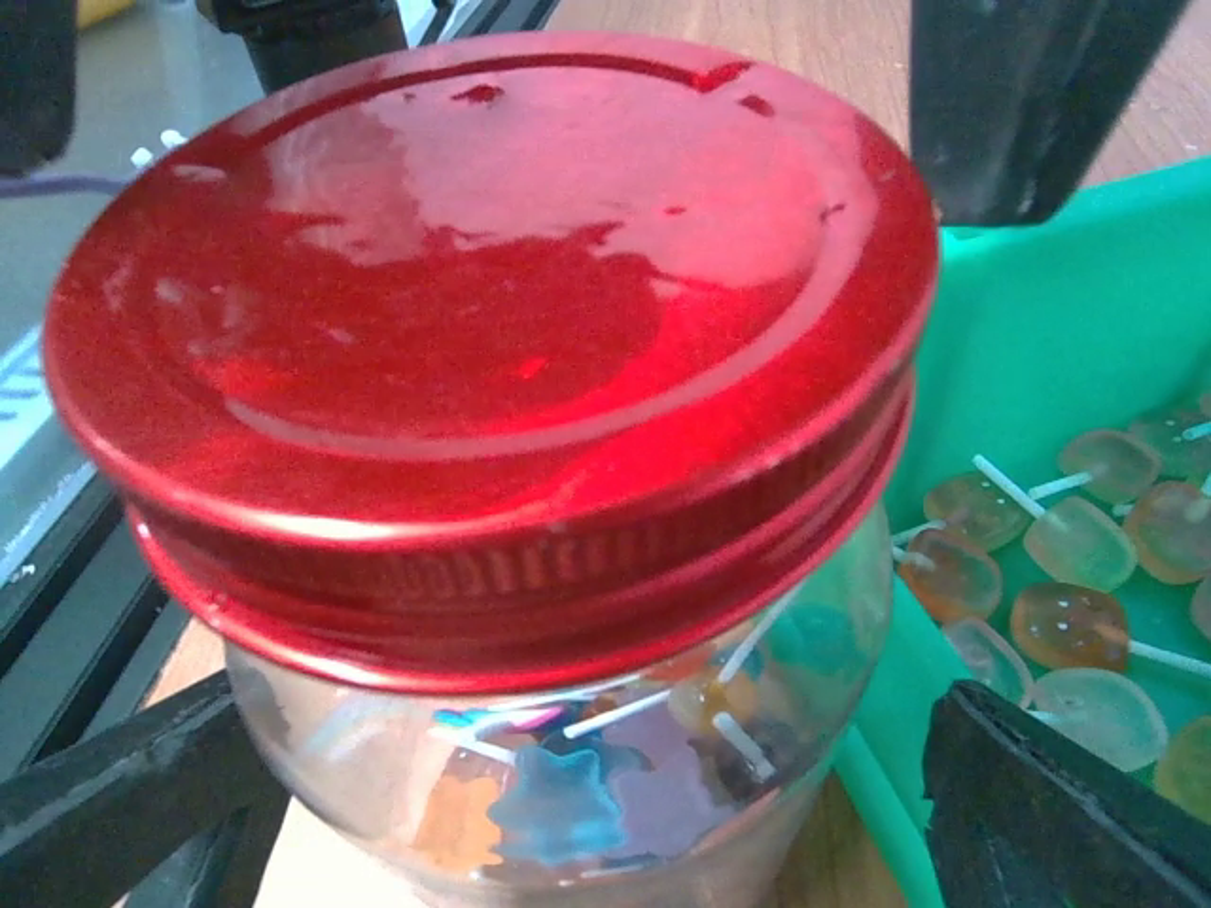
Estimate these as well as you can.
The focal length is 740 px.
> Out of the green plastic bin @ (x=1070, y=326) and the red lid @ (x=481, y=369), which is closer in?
The red lid
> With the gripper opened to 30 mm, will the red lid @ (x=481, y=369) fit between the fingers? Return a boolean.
False
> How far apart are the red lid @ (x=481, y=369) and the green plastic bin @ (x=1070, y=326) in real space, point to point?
164 mm
